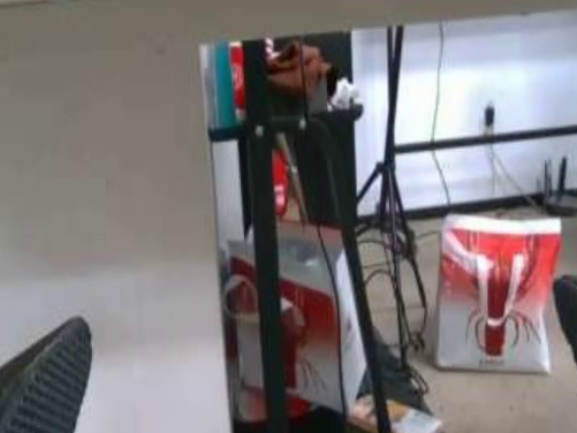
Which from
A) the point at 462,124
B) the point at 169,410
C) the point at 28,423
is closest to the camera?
the point at 28,423

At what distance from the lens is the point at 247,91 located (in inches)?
36.50

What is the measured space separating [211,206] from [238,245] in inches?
12.27

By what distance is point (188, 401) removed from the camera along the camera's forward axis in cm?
85.9

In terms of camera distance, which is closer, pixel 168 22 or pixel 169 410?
pixel 168 22

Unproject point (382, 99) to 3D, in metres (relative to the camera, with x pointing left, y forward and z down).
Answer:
(-0.483, 2.869, -0.433)

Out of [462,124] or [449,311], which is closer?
[449,311]

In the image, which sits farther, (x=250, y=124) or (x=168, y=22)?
(x=250, y=124)

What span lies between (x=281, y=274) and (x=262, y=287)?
9.2 centimetres

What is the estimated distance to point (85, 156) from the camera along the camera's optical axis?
0.78 meters

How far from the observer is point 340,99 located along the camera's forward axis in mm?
1063

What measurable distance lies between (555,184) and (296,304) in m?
2.51

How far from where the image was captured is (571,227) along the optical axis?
2658 mm

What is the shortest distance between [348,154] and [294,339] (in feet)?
0.99

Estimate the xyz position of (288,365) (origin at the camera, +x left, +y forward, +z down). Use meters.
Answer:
(-0.004, 1.146, 0.233)

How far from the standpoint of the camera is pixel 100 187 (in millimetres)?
791

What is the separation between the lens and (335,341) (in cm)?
106.4

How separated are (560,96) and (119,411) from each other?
289.9cm

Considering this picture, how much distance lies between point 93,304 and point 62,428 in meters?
0.75

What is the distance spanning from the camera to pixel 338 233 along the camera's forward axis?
3.589 feet

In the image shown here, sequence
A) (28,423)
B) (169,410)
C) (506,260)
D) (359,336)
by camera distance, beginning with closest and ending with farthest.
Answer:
(28,423)
(169,410)
(359,336)
(506,260)

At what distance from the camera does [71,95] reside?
0.77m

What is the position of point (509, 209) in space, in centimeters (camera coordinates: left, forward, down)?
(-121.5, 309.1, -2.3)
